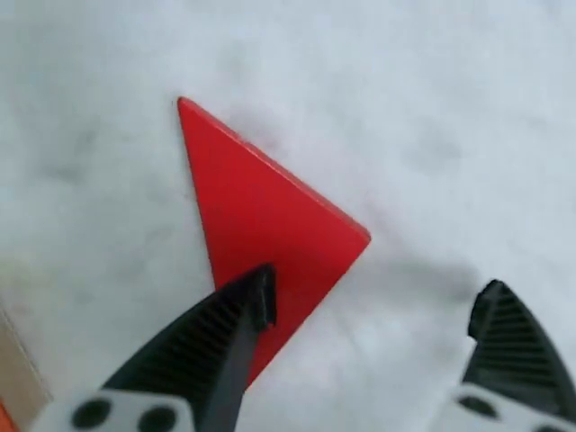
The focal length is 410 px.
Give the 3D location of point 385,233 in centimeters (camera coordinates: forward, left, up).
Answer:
(12.0, -3.0, -0.7)

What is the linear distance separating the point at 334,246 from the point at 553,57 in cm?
7.4

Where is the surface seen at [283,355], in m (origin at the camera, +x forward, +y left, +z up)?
(0.134, 0.000, -0.048)

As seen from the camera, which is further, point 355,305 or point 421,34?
point 355,305

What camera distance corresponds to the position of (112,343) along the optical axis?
0.456 ft

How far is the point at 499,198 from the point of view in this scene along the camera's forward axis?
0.113m

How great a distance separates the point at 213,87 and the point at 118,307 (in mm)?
78

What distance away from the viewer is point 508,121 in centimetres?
10.8

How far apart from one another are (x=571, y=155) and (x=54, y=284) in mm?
160

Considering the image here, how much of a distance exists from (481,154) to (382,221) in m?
0.032

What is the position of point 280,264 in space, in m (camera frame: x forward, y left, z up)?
(0.121, 0.001, -0.016)

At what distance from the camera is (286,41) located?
109 mm

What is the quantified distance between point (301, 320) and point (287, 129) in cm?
6.0

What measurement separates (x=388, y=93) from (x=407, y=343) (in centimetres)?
7.4

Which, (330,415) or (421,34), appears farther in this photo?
(330,415)

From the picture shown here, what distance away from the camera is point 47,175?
128 millimetres

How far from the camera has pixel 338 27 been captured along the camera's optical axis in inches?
4.21

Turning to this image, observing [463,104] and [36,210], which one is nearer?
[463,104]

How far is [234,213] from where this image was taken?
0.119 metres

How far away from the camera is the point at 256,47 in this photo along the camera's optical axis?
0.362 feet

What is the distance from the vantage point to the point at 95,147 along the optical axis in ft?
0.405
